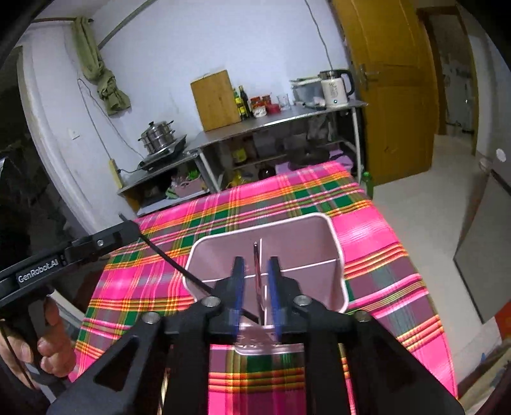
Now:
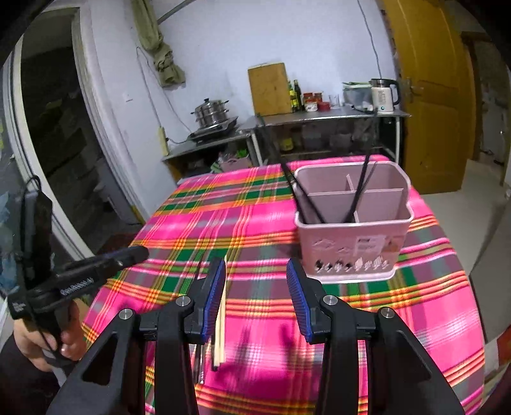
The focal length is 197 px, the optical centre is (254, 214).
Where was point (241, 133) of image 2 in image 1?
[189, 154]
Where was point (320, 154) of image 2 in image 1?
[277, 160]
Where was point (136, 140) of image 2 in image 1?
[88, 178]
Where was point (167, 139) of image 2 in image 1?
[119, 170]
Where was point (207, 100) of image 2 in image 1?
[151, 123]
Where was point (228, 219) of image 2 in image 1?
[165, 274]
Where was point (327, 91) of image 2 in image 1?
[276, 92]
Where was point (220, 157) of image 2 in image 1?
[173, 182]
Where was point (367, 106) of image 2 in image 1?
[318, 101]
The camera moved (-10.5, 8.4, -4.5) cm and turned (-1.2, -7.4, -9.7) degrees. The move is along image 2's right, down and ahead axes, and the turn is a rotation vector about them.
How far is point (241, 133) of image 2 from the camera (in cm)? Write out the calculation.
In image 1: (189, 154)
Lens distortion: too large to triangulate
Estimated depth ≈ 125.0 cm
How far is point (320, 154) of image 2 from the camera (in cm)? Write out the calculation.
In image 1: (277, 160)
Lens distortion: too large to triangulate
Estimated depth ≈ 149.1 cm
